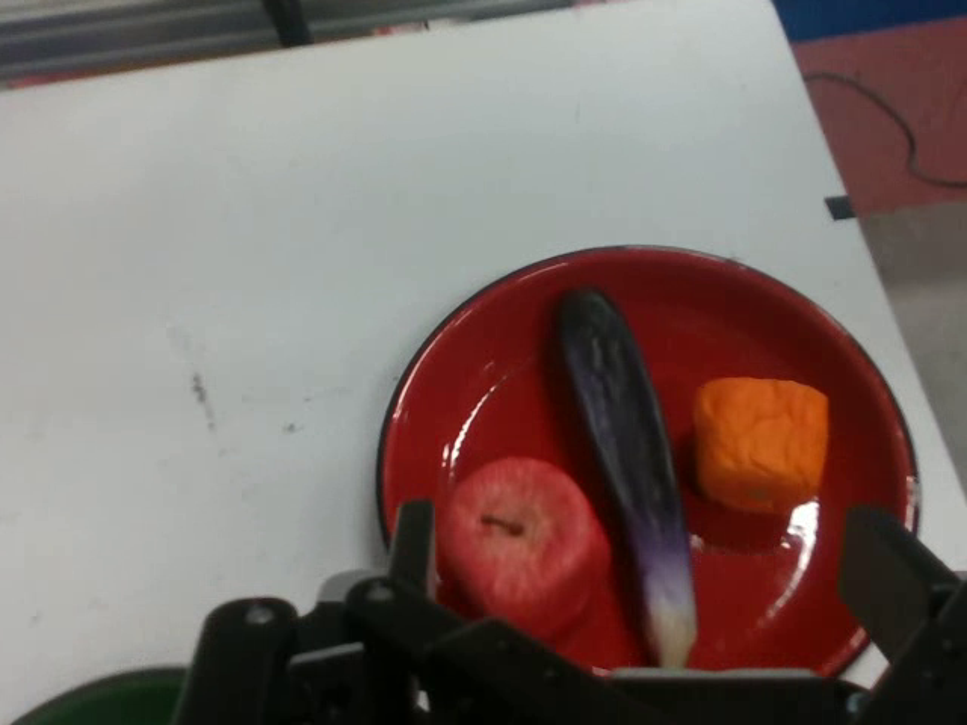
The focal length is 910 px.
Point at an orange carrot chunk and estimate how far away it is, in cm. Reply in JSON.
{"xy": [760, 429], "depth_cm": 39.7}
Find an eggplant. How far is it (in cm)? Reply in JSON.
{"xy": [612, 385], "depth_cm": 44.4}
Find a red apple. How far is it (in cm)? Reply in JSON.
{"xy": [522, 536], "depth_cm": 37.2}
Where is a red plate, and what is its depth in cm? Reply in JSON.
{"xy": [481, 396], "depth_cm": 47.8}
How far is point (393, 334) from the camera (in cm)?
51.0
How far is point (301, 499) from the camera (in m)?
0.46
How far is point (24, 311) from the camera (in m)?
0.55
